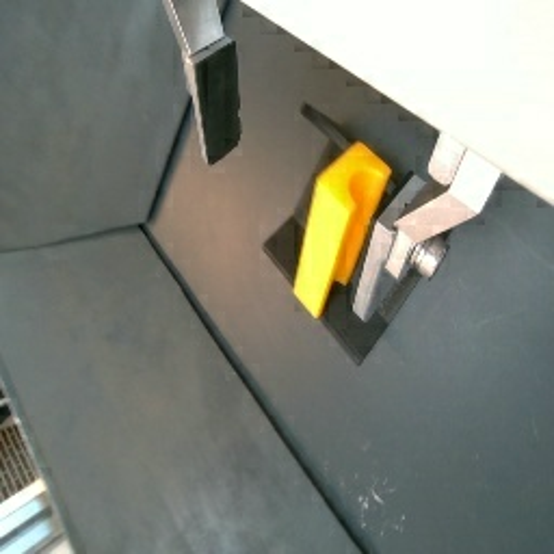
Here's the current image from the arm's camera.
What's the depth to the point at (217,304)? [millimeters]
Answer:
The depth is 404 millimeters.
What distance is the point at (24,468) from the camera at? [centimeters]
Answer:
It's about 118.9 centimeters away.
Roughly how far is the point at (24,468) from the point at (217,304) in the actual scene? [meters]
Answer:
My estimate is 1.229 meters.
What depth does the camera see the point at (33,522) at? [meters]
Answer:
Looks like 0.372 meters.
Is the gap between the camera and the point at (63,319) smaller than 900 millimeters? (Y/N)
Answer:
Y
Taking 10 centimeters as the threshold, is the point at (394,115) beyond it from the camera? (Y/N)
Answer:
Y
